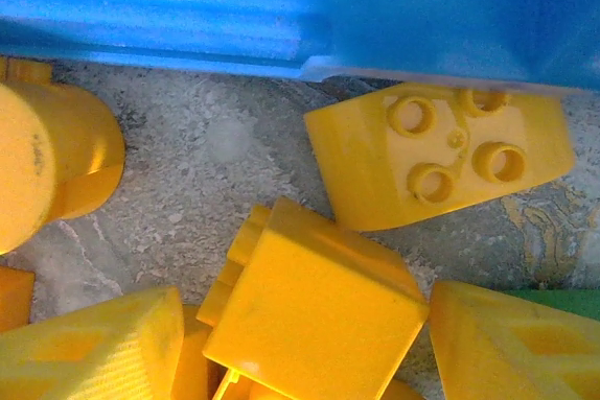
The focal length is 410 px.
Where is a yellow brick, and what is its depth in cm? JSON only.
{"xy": [317, 311], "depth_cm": 8.4}
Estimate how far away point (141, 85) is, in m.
0.112
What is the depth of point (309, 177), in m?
0.113
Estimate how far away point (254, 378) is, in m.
0.086
